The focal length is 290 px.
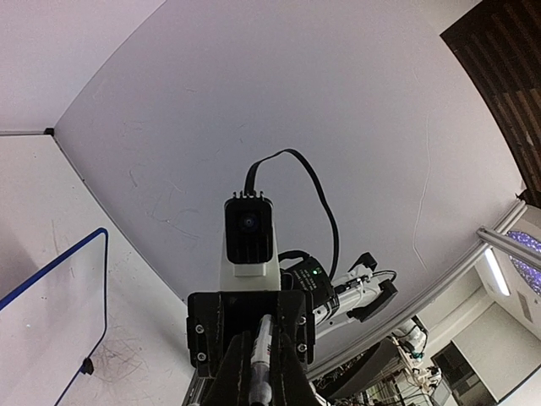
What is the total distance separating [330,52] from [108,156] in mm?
615

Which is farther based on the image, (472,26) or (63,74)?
(472,26)

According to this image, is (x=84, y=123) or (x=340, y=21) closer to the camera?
(x=340, y=21)

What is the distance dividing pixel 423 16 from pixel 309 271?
0.708 m

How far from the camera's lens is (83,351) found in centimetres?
32.7

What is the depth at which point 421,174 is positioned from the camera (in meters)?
0.641

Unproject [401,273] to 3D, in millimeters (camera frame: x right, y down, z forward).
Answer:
(367, 201, 689)

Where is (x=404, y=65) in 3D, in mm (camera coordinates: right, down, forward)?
(345, -323, 596)

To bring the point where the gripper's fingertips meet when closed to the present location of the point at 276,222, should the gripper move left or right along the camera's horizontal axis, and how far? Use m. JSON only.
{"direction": "right", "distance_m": 0.032}

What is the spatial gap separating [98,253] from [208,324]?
0.252 metres

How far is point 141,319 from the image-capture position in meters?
0.537

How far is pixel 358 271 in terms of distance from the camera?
0.453 m

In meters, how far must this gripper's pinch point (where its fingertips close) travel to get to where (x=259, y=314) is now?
0.116

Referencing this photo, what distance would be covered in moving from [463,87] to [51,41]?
3.221 ft

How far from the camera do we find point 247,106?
0.643 metres

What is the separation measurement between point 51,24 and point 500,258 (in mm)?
4656

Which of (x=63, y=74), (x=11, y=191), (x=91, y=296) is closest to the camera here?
(x=91, y=296)

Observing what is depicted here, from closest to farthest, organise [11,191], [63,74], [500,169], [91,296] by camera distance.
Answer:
1. [91,296]
2. [11,191]
3. [63,74]
4. [500,169]

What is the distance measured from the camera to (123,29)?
58.0cm

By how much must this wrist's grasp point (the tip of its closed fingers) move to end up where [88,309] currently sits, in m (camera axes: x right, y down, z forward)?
(-0.247, 0.107, 0.241)

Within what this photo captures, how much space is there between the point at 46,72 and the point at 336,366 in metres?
1.092

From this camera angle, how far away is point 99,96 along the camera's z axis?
65.7 cm

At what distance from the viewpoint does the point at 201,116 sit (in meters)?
0.653

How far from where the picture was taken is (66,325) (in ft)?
0.903

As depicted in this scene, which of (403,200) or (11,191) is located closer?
(11,191)

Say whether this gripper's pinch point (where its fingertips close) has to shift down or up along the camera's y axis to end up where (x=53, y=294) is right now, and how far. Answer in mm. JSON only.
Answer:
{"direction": "down", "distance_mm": 53}

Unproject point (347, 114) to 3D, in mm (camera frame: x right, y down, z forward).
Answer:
(196, -193, 630)
